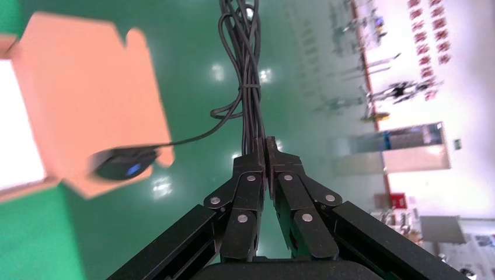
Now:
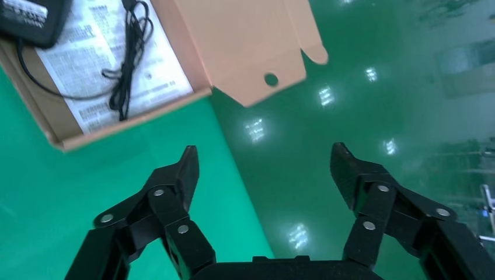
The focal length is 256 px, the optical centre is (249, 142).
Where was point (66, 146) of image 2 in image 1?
out of view
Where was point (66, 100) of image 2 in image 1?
out of view
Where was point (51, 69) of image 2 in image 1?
out of view
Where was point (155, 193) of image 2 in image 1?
on the gripper
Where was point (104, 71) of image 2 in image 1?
out of view
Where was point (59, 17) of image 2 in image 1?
out of view
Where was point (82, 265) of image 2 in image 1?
on the gripper
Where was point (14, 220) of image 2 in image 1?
out of view
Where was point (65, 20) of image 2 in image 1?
out of view
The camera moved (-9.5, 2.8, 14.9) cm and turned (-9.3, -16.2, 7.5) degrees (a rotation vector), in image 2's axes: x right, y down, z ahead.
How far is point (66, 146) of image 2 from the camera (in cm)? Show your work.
Same point in image 1: out of view, so can't triangulate
Depth ≈ 24.0 cm
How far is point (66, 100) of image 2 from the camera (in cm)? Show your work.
Same point in image 1: out of view, so can't triangulate
Depth ≈ 27.8 cm
